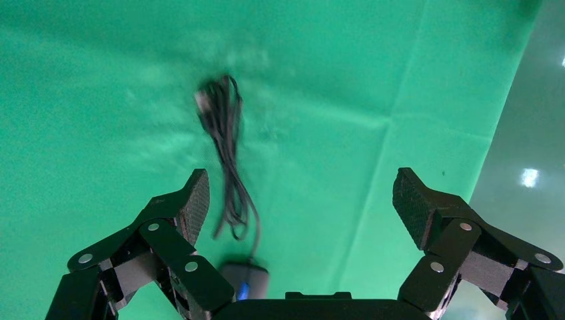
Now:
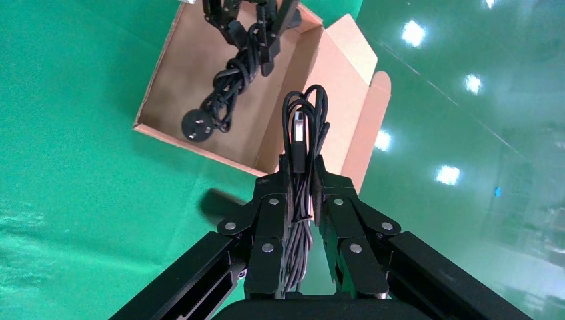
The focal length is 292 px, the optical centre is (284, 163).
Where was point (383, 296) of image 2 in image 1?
on the gripper
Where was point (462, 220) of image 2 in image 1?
out of view
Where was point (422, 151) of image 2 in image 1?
out of view
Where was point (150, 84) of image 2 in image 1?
out of view
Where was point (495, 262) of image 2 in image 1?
out of view
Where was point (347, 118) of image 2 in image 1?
out of view
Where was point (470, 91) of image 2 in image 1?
out of view
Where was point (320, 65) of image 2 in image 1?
out of view
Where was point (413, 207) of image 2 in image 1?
out of view
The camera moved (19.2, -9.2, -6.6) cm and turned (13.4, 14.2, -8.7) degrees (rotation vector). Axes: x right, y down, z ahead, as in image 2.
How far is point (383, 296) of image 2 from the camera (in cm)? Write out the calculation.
Same point in image 1: it moves with the camera, so can't triangulate
Depth by eye ≈ 7.2 cm
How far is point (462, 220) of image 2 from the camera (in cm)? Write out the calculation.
Same point in image 1: out of view, so can't triangulate
Depth by eye ≈ 75.9 cm
